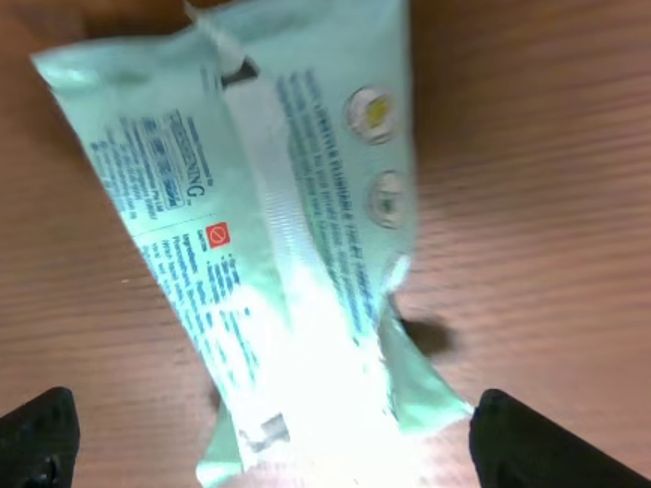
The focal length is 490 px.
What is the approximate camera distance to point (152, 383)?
15.1 centimetres

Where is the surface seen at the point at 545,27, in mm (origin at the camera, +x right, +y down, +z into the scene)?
(52, -52, 123)

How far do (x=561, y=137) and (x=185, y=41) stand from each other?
9.7cm

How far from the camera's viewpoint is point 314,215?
0.107m

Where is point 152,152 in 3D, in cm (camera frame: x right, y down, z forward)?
(-3.9, -2.0, 10.5)

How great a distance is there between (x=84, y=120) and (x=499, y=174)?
105 millimetres

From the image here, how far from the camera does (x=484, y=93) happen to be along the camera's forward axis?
128 millimetres

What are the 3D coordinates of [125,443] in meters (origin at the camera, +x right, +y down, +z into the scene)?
(-0.068, 0.068, 0.158)

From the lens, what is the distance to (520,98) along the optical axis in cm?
12.8

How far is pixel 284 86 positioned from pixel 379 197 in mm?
31

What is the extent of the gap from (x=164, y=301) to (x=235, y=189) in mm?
54

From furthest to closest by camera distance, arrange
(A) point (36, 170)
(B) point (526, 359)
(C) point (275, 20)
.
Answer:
(B) point (526, 359), (A) point (36, 170), (C) point (275, 20)

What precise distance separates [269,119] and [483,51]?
0.059 metres

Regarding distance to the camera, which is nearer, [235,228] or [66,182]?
[235,228]

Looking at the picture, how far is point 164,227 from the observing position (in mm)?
107

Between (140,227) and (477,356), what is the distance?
10.5 cm

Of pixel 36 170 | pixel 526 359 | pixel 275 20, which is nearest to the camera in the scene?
pixel 275 20

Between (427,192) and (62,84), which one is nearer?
(62,84)

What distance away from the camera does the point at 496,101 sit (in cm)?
12.8

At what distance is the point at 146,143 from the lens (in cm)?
10.5

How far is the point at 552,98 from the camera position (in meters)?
0.129

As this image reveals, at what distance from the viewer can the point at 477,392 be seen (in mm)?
156
